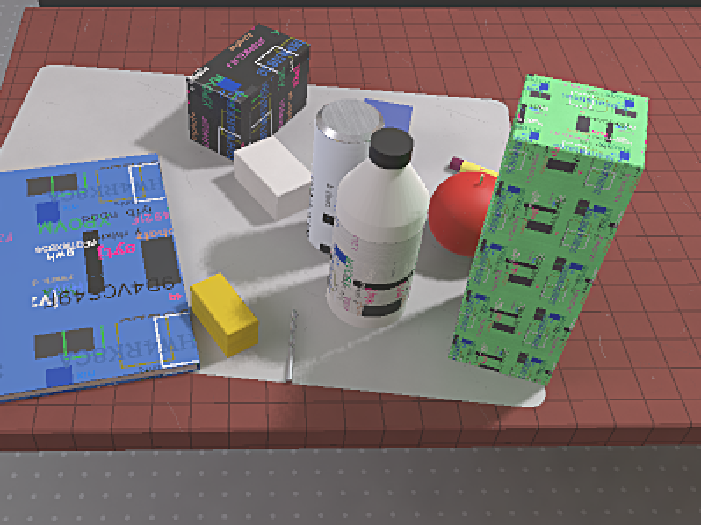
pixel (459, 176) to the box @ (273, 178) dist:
0.161m
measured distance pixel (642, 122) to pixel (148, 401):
0.389m
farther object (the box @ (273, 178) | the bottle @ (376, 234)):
the box
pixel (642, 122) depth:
0.559m
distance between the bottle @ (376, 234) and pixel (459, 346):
0.119m
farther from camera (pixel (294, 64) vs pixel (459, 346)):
pixel (294, 64)
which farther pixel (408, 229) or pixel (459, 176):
pixel (459, 176)
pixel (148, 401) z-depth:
0.646m
